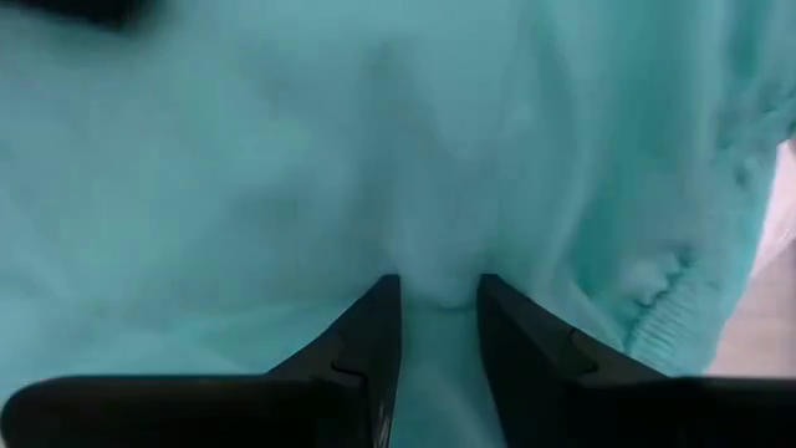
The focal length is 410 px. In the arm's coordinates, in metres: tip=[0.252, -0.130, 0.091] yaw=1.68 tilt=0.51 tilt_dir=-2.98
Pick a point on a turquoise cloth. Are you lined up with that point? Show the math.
Turquoise cloth: at (269, 151)
Going straight down, the gripper lands at: (440, 294)
Offset right in the picture ≈ -0.043 m
Offset up in the picture ≈ 0.036 m
Picture right, in the arm's axes = (cos(yaw), sin(yaw)) = (cos(1.68), sin(1.68)) = (-0.109, 0.994)
Picture up, in the arm's axes = (-sin(yaw), cos(yaw)) = (-0.994, -0.109)
Move = offset right × picture right + offset up × picture up = -0.043 × (-0.109, 0.994) + 0.036 × (-0.994, -0.109) = (-0.031, -0.047) m
Goal = tip + move = (0.252, -0.130) + (-0.031, -0.047) = (0.221, -0.177) m
Distance to move = √((-0.031)² + (-0.047)²) = 0.056 m
Lined up (within 0.02 m)? 0.056 ≥ 0.02, so no
